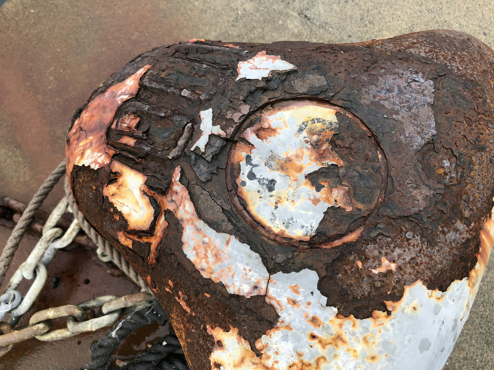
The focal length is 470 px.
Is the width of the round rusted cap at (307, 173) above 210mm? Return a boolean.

False

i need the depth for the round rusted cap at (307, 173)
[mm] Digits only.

464

